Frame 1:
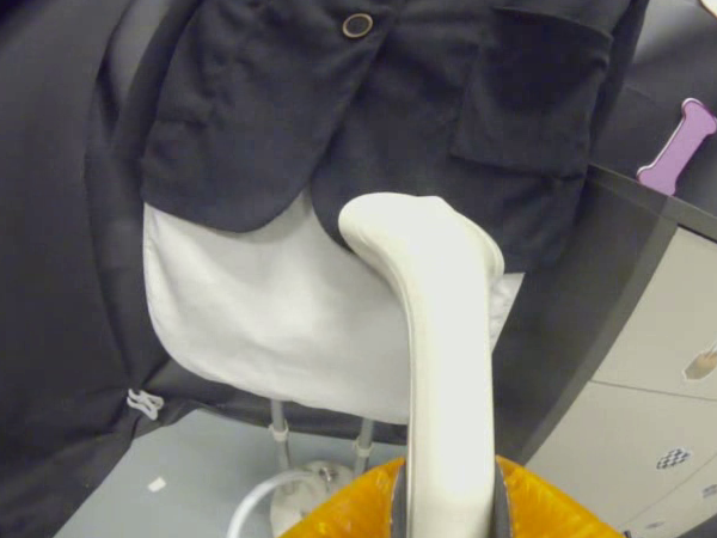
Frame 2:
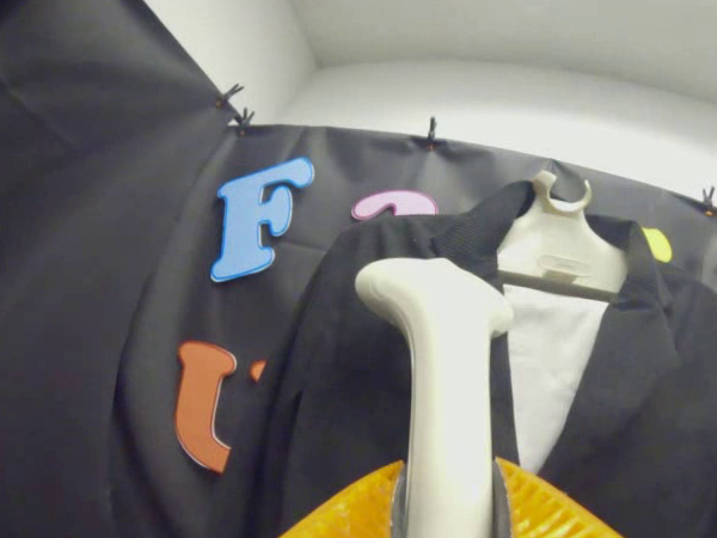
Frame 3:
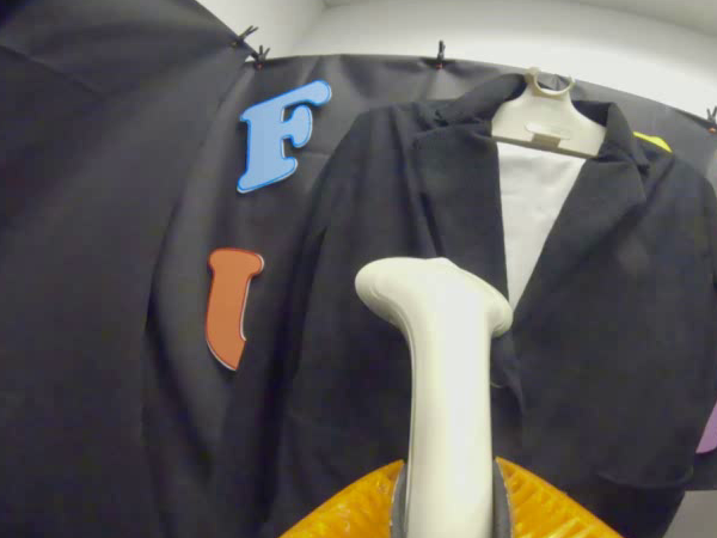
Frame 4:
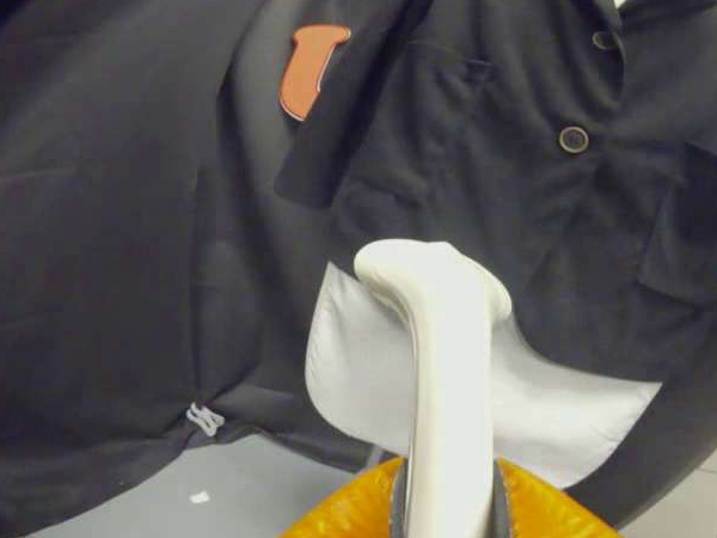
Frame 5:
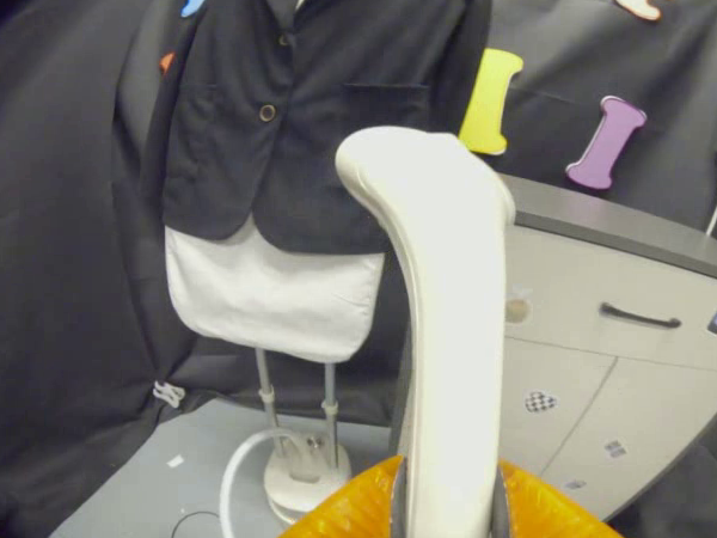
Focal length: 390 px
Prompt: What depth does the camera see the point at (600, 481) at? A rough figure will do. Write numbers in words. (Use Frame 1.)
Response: two hundred eighty-nine millimetres

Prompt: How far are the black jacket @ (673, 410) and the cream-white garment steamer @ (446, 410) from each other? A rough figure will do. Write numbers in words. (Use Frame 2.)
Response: two hundred twenty-five millimetres

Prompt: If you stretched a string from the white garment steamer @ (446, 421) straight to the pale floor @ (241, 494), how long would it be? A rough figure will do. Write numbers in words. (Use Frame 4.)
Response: one thousand two hundred thirty millimetres

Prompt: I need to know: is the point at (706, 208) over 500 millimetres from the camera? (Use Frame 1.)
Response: yep

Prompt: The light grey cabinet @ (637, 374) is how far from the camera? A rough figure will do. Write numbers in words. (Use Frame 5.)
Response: three hundred ninety-seven millimetres

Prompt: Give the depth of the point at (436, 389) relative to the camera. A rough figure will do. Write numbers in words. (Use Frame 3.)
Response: one hundred twenty-nine millimetres

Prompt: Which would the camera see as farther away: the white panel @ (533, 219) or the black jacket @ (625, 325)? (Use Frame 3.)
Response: the white panel

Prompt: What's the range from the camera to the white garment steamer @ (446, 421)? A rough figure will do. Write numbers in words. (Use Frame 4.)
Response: one hundred nineteen millimetres

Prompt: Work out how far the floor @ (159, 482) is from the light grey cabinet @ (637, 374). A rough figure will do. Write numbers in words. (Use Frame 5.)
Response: one thousand four hundred forty-three millimetres

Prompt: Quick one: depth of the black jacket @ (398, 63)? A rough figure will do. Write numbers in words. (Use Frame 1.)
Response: two hundred forty-four millimetres

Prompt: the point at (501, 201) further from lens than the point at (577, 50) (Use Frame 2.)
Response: nope

